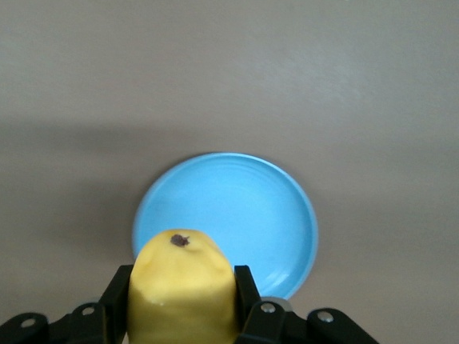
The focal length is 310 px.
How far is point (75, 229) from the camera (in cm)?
35.4
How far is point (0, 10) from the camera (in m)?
0.31
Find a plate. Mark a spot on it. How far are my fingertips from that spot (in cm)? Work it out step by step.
Where the fingertips would meet: pixel (184, 279), depth: about 16.4 cm
Plate: pixel (237, 198), depth: about 33.7 cm
Forward = object depth - fingertip depth = 33.7 - 16.4 = 17.3 cm
Right of the fingertips: about 4.6 cm
Down from the fingertips: about -2.6 cm
Distance = sqrt(forward^2 + right^2 + down^2) = sqrt(17.3^2 + 4.6^2 + (-2.6)^2) = 18.1 cm
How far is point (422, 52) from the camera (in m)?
0.32
